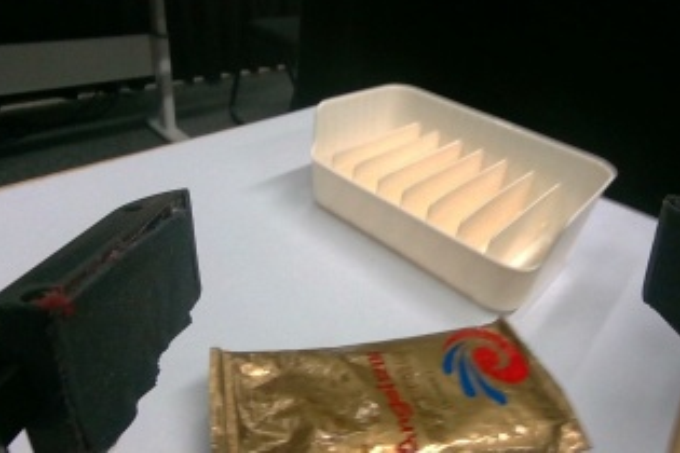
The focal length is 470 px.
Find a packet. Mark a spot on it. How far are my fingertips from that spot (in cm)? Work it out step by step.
Where the fingertips would meet: at (417, 225), depth ≈ 11.4 cm
Packet: at (452, 391), depth ≈ 25.9 cm
Forward = object depth − fingertip depth = 25.9 − 11.4 = 14.5 cm
Right of the fingertips ≈ 3.2 cm
Down from the fingertips ≈ 10.2 cm
Straight-line distance = √(forward² + right² + down²) = √(14.5² + 3.2² + 10.2²) = 18.0 cm
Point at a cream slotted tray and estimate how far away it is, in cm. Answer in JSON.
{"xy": [463, 188], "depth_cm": 38.0}
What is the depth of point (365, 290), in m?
0.353
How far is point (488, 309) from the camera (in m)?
0.352
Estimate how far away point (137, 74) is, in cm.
169.9
